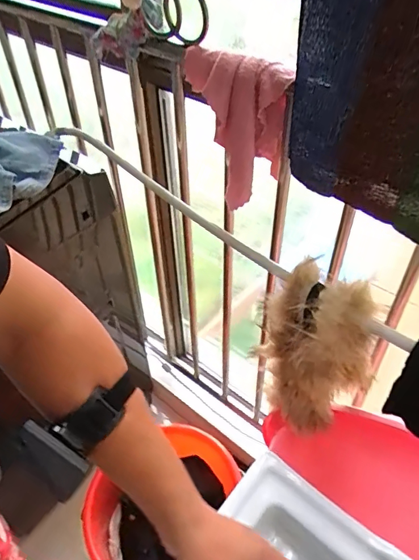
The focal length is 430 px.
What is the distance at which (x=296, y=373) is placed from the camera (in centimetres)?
62.8

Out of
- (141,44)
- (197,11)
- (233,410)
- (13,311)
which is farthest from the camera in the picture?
(233,410)

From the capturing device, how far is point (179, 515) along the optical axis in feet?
1.315

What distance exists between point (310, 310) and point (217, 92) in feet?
1.119

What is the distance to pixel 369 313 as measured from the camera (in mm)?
526

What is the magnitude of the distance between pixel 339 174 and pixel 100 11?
0.527m

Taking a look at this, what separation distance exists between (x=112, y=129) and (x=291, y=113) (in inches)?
19.19

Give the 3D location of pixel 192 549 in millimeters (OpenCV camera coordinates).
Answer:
(-15, 235, 397)

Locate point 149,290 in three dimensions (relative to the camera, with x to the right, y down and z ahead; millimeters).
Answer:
(-212, 37, 1540)

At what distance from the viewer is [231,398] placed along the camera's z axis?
130.1cm

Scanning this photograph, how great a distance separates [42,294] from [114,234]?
27.19 inches

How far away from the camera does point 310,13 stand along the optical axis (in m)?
0.469

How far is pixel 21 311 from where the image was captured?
37.7cm

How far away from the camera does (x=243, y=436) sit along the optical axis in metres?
1.287

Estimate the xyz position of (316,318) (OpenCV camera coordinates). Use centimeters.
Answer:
(13.3, 4.7, 54.0)

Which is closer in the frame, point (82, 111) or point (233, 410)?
point (82, 111)

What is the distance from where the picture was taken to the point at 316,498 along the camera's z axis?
597 mm

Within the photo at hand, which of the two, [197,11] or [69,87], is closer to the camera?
[197,11]

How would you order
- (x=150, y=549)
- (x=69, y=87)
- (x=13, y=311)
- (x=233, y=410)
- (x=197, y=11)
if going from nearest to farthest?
1. (x=13, y=311)
2. (x=197, y=11)
3. (x=69, y=87)
4. (x=150, y=549)
5. (x=233, y=410)

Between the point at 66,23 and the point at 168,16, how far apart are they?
29.7 cm

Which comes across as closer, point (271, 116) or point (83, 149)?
point (271, 116)

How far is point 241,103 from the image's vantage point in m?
0.606

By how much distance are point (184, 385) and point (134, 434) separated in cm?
99.7
